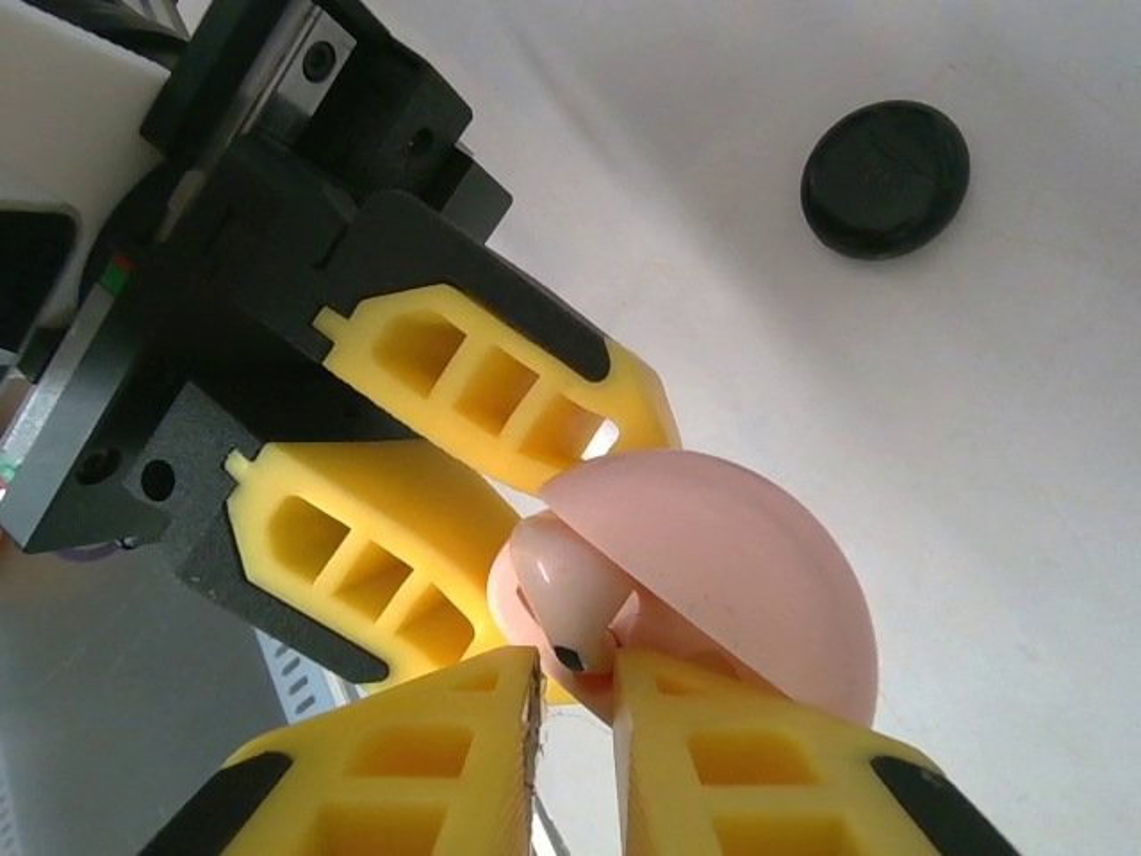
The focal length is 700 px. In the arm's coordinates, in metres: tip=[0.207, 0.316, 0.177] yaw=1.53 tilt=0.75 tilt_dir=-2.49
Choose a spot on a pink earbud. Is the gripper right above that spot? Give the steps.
Pink earbud: at (564, 596)
Spot straight below the gripper: (577, 678)
Error right in the picture: about 0.005 m
Error up in the picture: about 0.013 m
Picture right, in the arm's axes = (cos(yaw), sin(yaw)) = (cos(1.53), sin(1.53)) = (0.041, 0.999)
Picture up, in the arm's axes = (-sin(yaw), cos(yaw)) = (-0.999, 0.041)
Move = error right * picture right + error up * picture up = 0.005 * (0.041, 0.999) + 0.013 * (-0.999, 0.041) = (-0.013, 0.006) m
Goal = tip + move = (0.207, 0.316) + (-0.013, 0.006) = (0.194, 0.322) m
Distance to move = sqrt((-0.013)^2 + 0.006^2) = 0.014 m
Lined up (within 0.02 m)? 0.014 < 0.02, so yes
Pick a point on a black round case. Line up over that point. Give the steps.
Black round case: at (885, 179)
Spot straight below the gripper: (577, 678)
Error right in the picture: about 0.026 m
Error up in the picture: about 0.121 m
Picture right, in the arm's axes = (cos(yaw), sin(yaw)) = (cos(1.53), sin(1.53)) = (0.041, 0.999)
Picture up, in the arm's axes = (-sin(yaw), cos(yaw)) = (-0.999, 0.041)
Move = error right * picture right + error up * picture up = 0.026 * (0.041, 0.999) + 0.121 * (-0.999, 0.041) = (-0.120, 0.031) m
Goal = tip + move = (0.207, 0.316) + (-0.120, 0.031) = (0.087, 0.347) m
Distance to move = sqrt((-0.120)^2 + 0.031^2) = 0.124 m
Lined up before moving (within 0.02 m)? 0.124 >= 0.02, so no
